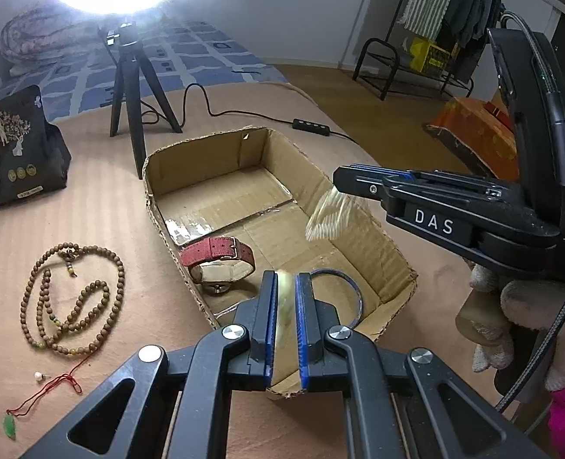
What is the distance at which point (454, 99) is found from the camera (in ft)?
3.82

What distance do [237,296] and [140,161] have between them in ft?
0.72

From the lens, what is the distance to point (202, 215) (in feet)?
0.93

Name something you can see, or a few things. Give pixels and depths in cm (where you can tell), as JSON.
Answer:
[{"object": "red-strap watch", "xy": [219, 253], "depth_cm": 20.1}, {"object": "long brown bead necklace", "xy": [75, 294]}, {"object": "green pendant", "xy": [11, 427]}, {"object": "small pale bead bracelet", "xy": [330, 218]}, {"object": "pale green bead bracelet", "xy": [285, 303]}, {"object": "open cardboard box", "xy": [394, 254], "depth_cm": 23.7}]

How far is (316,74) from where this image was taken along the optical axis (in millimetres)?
1601

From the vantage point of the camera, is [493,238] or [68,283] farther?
[68,283]

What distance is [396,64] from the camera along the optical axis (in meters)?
1.34

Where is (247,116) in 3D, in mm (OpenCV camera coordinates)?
(-64, -202, 447)

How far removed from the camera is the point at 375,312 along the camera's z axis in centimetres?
24.8

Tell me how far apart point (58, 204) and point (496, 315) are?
431 mm

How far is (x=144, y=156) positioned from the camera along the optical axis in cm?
31.2

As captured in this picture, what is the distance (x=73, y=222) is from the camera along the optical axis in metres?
0.24

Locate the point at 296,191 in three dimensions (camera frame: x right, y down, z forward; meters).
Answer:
(0.017, -0.046, 0.322)

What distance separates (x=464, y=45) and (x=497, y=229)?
2.25m

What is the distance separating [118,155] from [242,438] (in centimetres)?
37.9

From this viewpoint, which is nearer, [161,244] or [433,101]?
[161,244]

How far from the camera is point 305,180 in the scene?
30.5 centimetres

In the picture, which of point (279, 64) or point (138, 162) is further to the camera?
point (279, 64)
